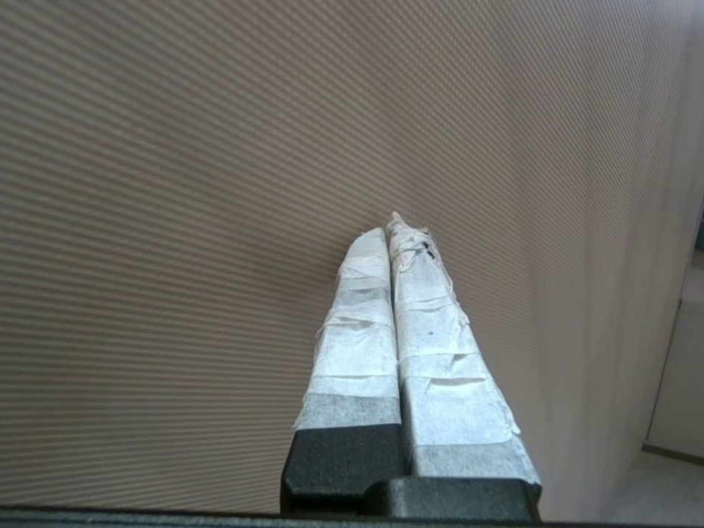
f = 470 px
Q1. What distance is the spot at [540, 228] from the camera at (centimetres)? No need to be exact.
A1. 22

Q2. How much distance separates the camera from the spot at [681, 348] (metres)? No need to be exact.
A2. 0.52

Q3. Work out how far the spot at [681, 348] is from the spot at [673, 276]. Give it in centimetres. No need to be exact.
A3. 11

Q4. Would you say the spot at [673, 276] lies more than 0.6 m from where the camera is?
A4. no

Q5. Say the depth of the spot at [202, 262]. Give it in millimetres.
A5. 117

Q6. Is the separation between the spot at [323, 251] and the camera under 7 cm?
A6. no

